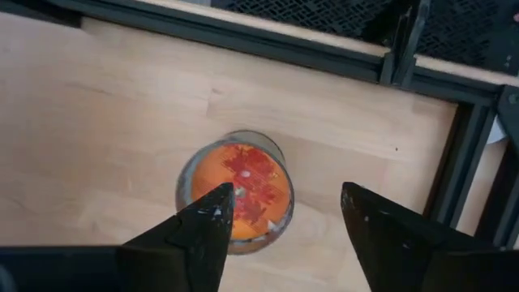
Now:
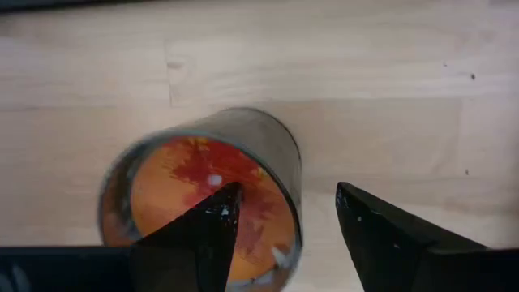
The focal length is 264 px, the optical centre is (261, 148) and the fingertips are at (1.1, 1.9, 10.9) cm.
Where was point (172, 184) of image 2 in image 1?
[220, 170]
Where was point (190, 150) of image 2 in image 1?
[237, 152]
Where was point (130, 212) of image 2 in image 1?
[188, 181]
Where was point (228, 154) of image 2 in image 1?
[258, 161]
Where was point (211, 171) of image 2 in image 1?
[245, 168]
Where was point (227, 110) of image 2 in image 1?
[248, 131]
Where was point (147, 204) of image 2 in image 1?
[202, 178]
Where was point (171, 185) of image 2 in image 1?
[220, 170]
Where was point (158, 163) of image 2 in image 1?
[217, 155]
